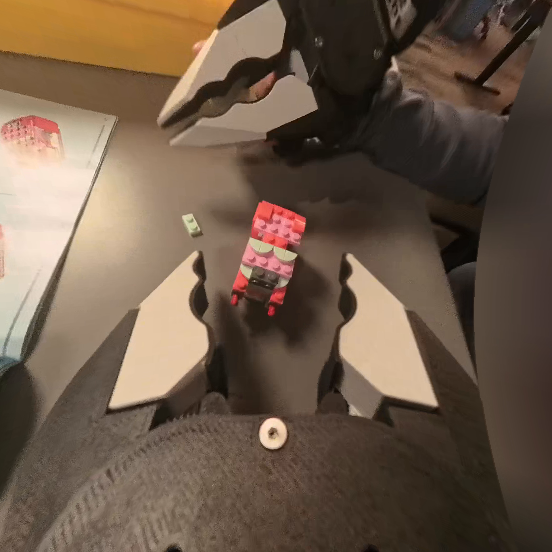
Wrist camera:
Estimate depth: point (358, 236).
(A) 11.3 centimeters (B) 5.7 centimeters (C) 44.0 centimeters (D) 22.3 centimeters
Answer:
D
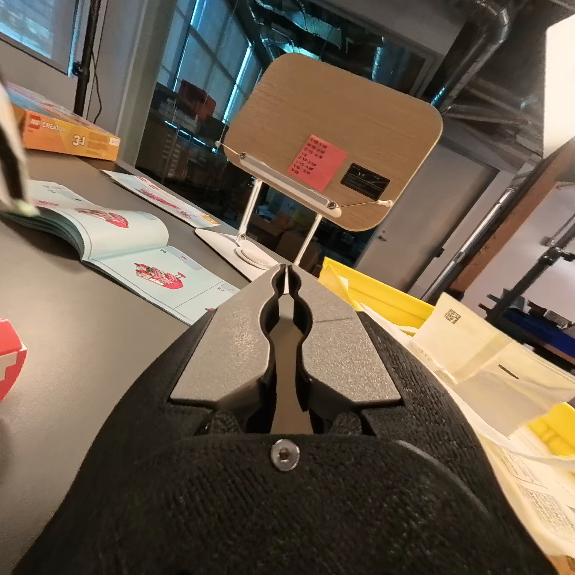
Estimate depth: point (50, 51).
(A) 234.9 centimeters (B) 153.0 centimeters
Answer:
A
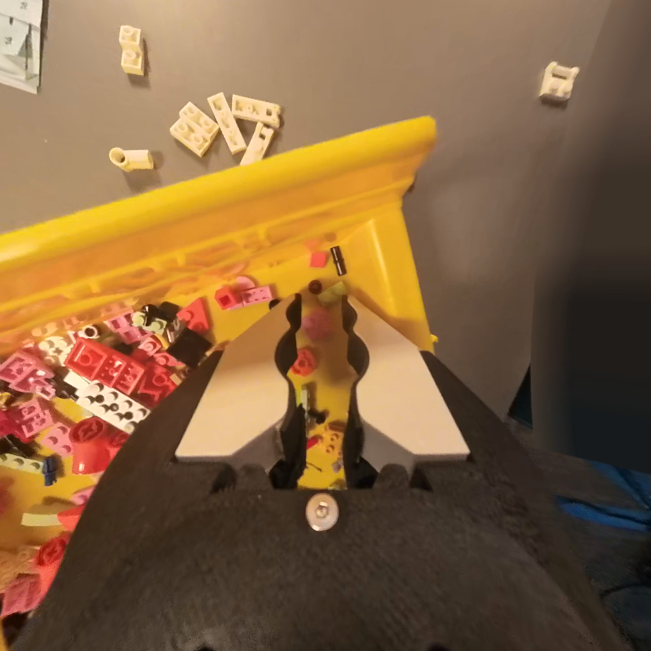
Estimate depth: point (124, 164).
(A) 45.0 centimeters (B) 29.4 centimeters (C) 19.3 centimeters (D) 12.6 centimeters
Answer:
D
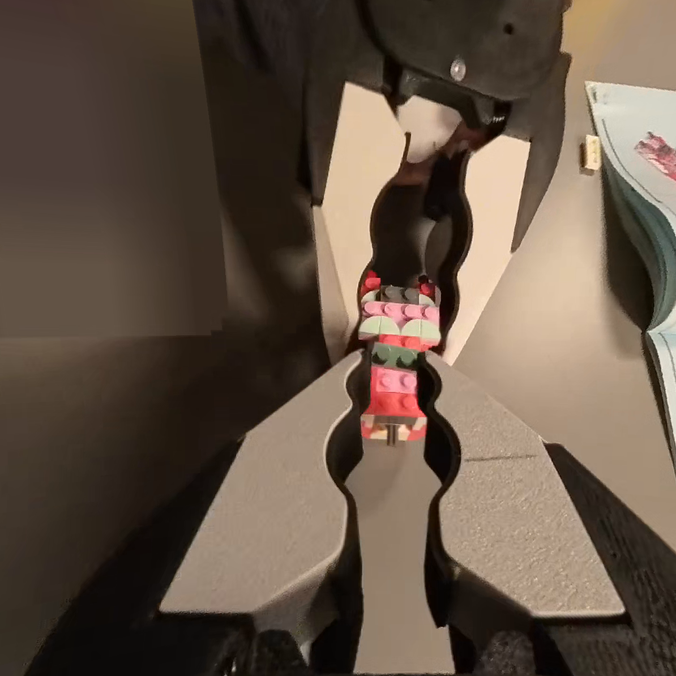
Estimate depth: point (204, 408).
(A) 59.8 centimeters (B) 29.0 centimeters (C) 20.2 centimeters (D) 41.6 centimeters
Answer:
C
